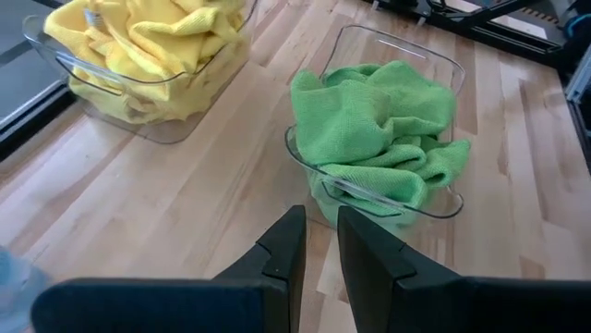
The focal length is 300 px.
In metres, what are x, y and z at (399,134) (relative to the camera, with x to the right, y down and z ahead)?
(0.104, -0.036, 0.306)

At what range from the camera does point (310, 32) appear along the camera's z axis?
0.55 metres

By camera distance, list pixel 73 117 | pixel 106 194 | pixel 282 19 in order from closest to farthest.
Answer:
pixel 106 194 → pixel 73 117 → pixel 282 19

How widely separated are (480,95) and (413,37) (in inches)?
7.12

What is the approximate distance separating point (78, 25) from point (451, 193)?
48.2cm

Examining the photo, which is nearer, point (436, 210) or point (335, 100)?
point (335, 100)

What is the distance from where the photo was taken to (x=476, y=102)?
20.60 inches

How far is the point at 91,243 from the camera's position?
0.941ft

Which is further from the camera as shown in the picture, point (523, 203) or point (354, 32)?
point (354, 32)

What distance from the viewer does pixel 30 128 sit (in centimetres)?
33.7

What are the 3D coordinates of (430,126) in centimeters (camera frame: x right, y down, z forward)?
(14.2, -4.6, 31.8)

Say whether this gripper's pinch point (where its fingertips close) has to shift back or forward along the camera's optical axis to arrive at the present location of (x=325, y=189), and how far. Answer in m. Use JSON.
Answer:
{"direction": "forward", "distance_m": 0.176}

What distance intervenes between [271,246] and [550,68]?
32.17 inches

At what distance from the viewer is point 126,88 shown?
0.965 feet

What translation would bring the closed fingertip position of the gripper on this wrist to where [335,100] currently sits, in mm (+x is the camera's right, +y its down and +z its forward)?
(26, -85, 179)

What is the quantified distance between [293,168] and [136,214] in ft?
0.60

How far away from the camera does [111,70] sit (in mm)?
282

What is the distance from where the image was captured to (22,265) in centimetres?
23.7

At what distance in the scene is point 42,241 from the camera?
280 millimetres

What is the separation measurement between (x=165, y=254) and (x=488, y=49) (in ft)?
2.37

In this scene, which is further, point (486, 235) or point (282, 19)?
point (282, 19)

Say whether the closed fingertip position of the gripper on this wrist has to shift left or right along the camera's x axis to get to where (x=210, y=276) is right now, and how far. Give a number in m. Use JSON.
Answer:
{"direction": "left", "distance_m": 0.095}

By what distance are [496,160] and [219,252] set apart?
41.9cm

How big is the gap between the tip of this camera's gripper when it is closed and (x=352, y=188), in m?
0.15

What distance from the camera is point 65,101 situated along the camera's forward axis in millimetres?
366

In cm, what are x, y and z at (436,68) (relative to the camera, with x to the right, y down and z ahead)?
(26.1, -18.9, 56.0)

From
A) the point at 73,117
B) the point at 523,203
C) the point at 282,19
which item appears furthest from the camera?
the point at 282,19
